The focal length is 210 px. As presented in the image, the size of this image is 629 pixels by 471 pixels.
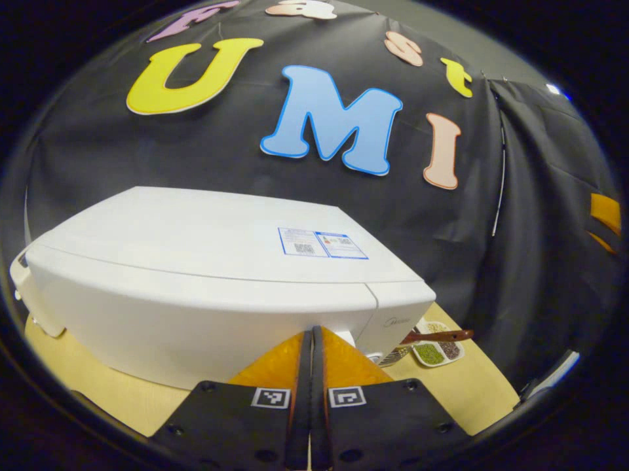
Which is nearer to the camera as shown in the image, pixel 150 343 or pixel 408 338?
pixel 150 343

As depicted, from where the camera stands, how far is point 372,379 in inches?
2.98

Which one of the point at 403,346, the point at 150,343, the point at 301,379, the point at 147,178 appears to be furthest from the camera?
the point at 147,178

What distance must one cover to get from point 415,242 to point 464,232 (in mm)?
274

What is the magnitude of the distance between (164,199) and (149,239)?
136mm

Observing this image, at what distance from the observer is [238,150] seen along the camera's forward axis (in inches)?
17.40

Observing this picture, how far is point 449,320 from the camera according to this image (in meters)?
0.496

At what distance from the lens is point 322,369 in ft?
0.286

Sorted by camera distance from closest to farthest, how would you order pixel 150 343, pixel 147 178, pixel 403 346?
1. pixel 150 343
2. pixel 403 346
3. pixel 147 178

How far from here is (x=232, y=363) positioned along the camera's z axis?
0.142m

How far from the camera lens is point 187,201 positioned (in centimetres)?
25.8

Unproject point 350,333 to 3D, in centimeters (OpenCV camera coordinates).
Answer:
(3.1, 9.4, 15.7)

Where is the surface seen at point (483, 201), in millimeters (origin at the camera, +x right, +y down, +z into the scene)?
(748, -176, 687)

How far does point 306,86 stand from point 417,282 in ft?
1.792

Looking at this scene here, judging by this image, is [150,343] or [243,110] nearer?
[150,343]

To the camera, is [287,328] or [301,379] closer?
[301,379]

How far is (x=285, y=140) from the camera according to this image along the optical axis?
46.6 cm

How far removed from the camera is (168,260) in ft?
0.426

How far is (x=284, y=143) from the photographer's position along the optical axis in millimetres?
468

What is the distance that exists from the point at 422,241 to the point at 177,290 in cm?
74.1

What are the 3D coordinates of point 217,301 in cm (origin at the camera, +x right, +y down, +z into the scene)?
(-5.9, 4.6, 11.2)

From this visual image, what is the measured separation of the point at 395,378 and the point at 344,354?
35.7 cm

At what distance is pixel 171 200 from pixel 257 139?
295mm
